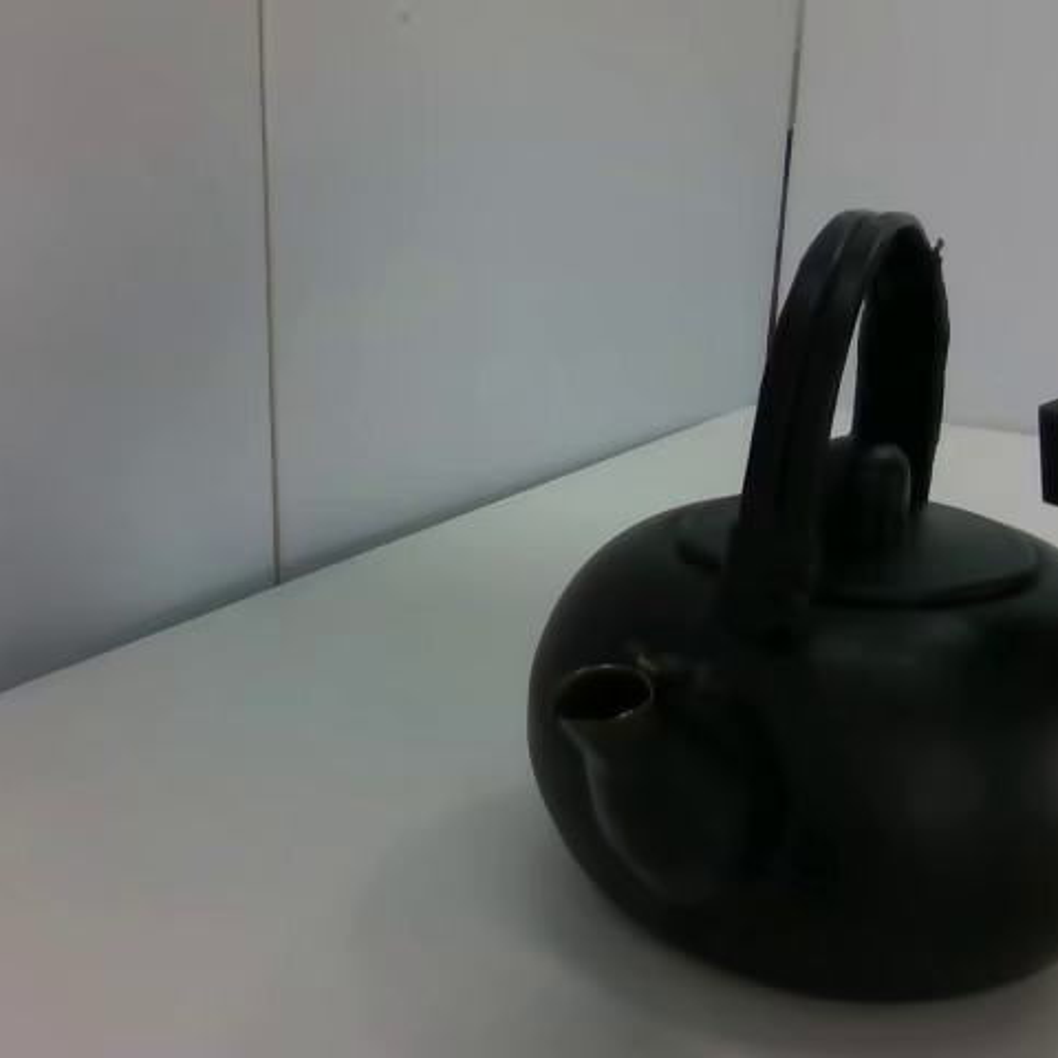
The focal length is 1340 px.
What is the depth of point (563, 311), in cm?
65.1
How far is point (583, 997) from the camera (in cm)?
28.3
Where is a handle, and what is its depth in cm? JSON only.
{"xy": [873, 258], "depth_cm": 26.7}
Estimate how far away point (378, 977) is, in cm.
29.0
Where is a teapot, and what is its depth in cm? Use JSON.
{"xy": [810, 695], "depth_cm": 24.9}
